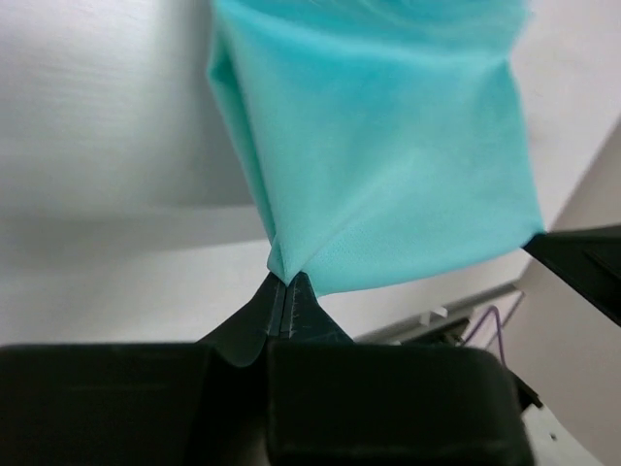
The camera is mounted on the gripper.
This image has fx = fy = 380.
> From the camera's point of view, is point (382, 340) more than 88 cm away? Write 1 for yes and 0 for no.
0
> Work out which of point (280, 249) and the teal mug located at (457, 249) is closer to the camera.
I can't tell, because I don't see any teal mug.
